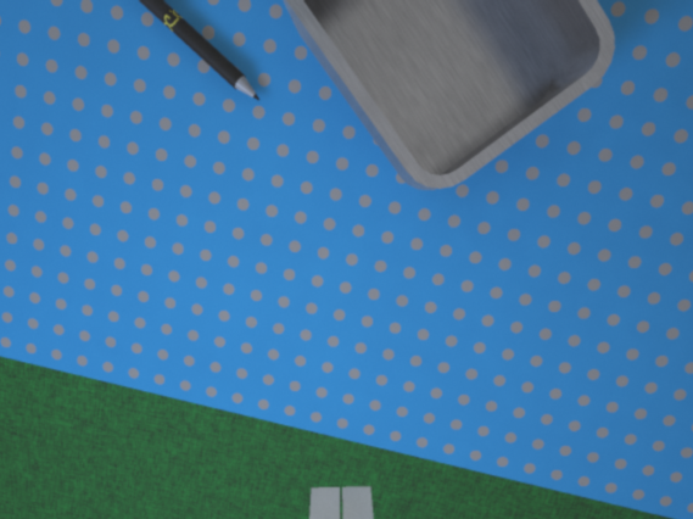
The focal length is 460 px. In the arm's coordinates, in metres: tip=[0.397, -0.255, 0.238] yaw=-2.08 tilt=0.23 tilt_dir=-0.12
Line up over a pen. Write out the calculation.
Pen: pixel (200, 45)
Where the gripper would land: (362, 319)
Error right in the picture ~ -0.103 m
Error up in the picture ~ 0.183 m
Picture right, in the arm's axes = (cos(yaw), sin(yaw)) = (cos(-2.08), sin(-2.08)) = (-0.487, -0.873)
Picture up, in the arm's axes = (-sin(yaw), cos(yaw)) = (0.873, -0.487)
Move = error right * picture right + error up * picture up = -0.103 * (-0.487, -0.873) + 0.183 * (0.873, -0.487) = (0.210, 0.001) m
New position = tip + move = (0.397, -0.255) + (0.210, 0.001) = (0.607, -0.254) m
Distance to move = sqrt(0.210**2 + 0.001**2) = 0.210 m
Already lined up (within 0.02 m)? 0.210 >= 0.02, so no
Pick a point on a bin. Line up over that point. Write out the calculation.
Bin: pixel (454, 72)
Where the gripper would land: (362, 319)
Error right in the picture ~ 0.059 m
Error up in the picture ~ 0.163 m
Picture right, in the arm's axes = (cos(yaw), sin(yaw)) = (cos(-2.08), sin(-2.08)) = (-0.487, -0.873)
Picture up, in the arm's axes = (-sin(yaw), cos(yaw)) = (0.873, -0.487)
Move = error right * picture right + error up * picture up = 0.059 * (-0.487, -0.873) + 0.163 * (0.873, -0.487) = (0.114, -0.131) m
New position = tip + move = (0.397, -0.255) + (0.114, -0.131) = (0.511, -0.386) m
Distance to move = sqrt(0.114**2 + (-0.131)**2) = 0.174 m
Already lined up (within 0.02 m)? 0.174 >= 0.02, so no
